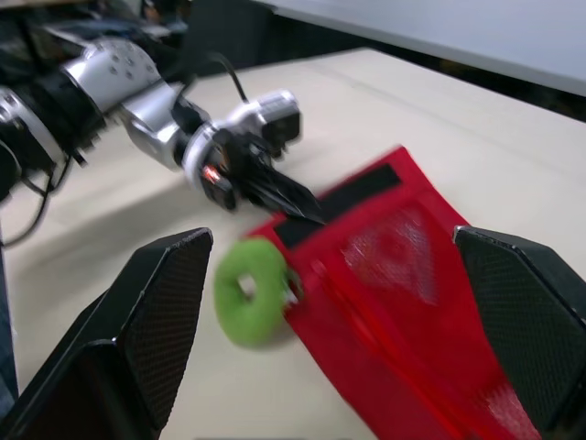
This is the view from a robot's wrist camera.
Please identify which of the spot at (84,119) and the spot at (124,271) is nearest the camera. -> the spot at (124,271)
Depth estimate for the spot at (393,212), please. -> 0.262 m
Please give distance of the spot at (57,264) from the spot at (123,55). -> 0.189 m
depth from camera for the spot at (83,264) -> 0.311 m
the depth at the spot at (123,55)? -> 0.298 m
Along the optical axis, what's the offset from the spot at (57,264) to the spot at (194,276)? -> -0.224 m
